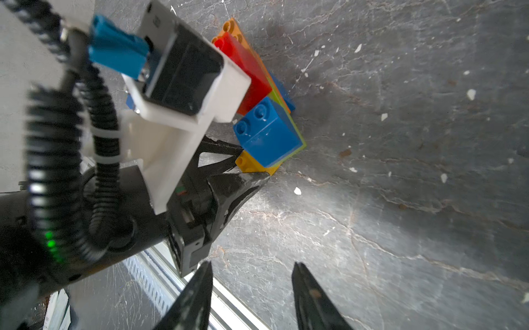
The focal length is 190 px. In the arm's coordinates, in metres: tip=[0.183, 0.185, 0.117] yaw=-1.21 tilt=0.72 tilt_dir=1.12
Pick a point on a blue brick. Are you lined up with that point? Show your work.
Blue brick: at (265, 131)
Spot straight below the gripper: (311, 223)
Gap right in the image ~ -0.008 m
Gap up in the image ~ 0.072 m
Image right, in the arm's axes = (cos(yaw), sin(yaw)) = (cos(-1.21), sin(-1.21)) = (0.353, -0.936)
Image up, in the arm's axes = (-sin(yaw), cos(yaw)) = (0.936, 0.353)
Move = gap right * image right + gap up * image up = -0.008 * (0.353, -0.936) + 0.072 * (0.936, 0.353) = (0.065, 0.033) m
Goal = tip + move = (0.183, 0.185) + (0.065, 0.033) = (0.248, 0.218) m
Length of the move = sqrt(0.065**2 + 0.033**2) = 0.073 m
Lined up (within 0.02 m)? 0.073 >= 0.02, so no
